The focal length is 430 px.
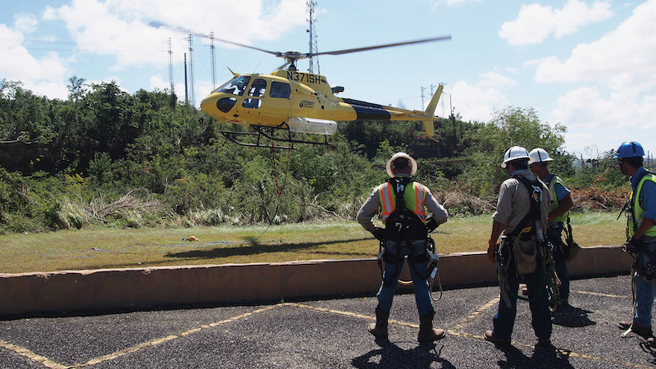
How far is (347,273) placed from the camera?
6496 millimetres

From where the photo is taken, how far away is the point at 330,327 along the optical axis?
5.03 m

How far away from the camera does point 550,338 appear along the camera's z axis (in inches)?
185

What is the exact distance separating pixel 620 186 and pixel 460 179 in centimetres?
778

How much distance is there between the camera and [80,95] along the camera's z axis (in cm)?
4212

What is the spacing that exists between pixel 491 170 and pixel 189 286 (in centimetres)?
2197

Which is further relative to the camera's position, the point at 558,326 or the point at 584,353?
the point at 558,326

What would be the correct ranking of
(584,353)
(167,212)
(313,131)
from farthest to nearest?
1. (167,212)
2. (313,131)
3. (584,353)

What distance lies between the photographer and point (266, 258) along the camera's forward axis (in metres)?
8.38

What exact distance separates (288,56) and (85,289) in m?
8.90

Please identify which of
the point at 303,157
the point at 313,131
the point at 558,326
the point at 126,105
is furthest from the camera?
the point at 126,105

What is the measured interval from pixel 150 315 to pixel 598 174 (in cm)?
2595

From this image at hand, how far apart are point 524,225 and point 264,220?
531 inches

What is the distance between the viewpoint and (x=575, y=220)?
1549 cm

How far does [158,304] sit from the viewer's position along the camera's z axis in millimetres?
5938

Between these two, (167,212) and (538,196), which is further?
(167,212)

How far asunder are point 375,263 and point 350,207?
11.7 m

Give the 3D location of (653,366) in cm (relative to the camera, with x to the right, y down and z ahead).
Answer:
(302, 169, 396)

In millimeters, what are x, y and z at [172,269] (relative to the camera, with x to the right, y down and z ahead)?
(-2195, 1199, 6023)

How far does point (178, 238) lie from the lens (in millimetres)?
12531

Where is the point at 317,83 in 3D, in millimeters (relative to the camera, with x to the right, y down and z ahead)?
(-330, -3256, 13711)

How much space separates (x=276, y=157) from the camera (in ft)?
89.9
